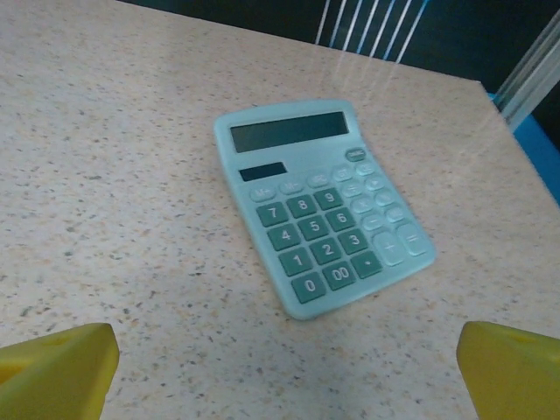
### Straight-line distance, the spot at pixel column 211, row 311 to the spot at pixel column 206, row 135? Use centimeters. A rough figure will do. Number only.
15

### How far away does the spot at pixel column 206, row 135 sit from the point where this was shot? Use centimeters. A rough figure will do. Number only.
28

### how far the spot at pixel column 493, row 149 from the spot at pixel column 164, row 246
Use centimeters. A rough figure will do. Number only.
35

### Estimate how far from the lens the spot at pixel column 374, row 227 is. Use centimeters. A rough figure will do. Number only.
23

### How far does the camera sit from the spot at pixel column 426, row 34? Use centimeters. A rough figure will do. Number only.
42

